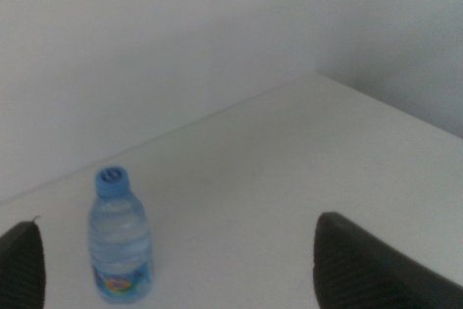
How far away from the fingertips is the bottle near [120, 236], in inches? A rough figure will do. Write numbers in words.
Thirteen inches
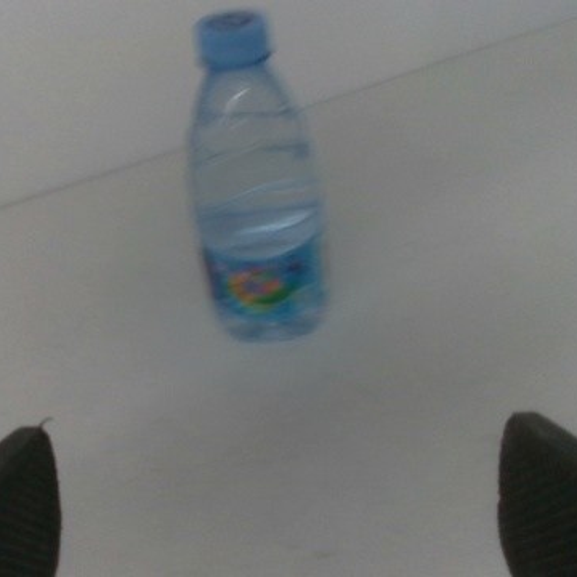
How far away from the fingertips is the bottle near [255, 186], in inches? A rough figure will do. Write numbers in words.
Nine inches
